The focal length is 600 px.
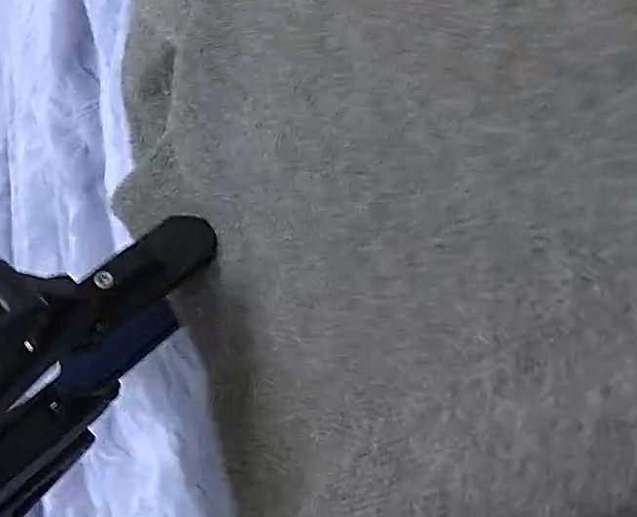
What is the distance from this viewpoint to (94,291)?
0.426ft

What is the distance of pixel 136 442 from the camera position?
254mm

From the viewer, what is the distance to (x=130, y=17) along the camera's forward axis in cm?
19.4

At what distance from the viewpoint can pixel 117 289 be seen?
0.134 meters

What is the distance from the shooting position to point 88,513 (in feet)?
1.274

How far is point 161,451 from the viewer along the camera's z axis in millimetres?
221

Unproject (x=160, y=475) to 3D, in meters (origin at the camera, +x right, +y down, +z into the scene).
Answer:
(-0.065, 0.087, 0.227)

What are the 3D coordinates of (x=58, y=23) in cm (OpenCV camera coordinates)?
(-14.9, -15.1, 32.0)

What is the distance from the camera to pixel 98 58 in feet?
0.821

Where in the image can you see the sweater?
[595, 143]

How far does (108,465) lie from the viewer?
12.18 inches
